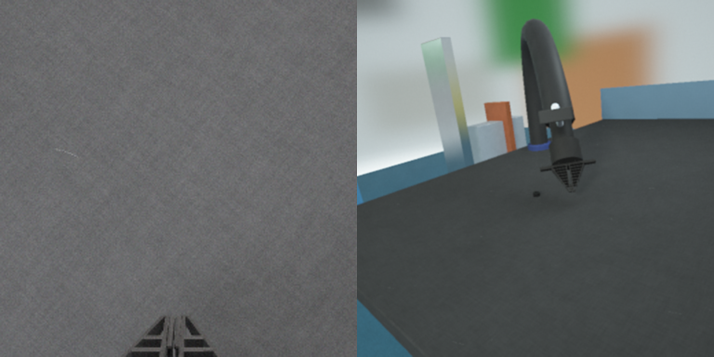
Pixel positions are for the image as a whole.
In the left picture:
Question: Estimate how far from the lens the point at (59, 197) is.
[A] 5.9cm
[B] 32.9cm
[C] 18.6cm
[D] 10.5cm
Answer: [C] 18.6cm

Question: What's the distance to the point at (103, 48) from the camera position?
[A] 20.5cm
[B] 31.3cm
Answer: [A] 20.5cm

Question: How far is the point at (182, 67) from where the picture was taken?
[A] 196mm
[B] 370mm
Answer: [A] 196mm

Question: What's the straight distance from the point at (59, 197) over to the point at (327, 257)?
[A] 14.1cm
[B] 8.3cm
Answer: [A] 14.1cm

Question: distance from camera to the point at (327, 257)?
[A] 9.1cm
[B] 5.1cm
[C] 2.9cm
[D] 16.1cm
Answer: [D] 16.1cm

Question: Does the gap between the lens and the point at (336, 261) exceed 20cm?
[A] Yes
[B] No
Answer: [B] No

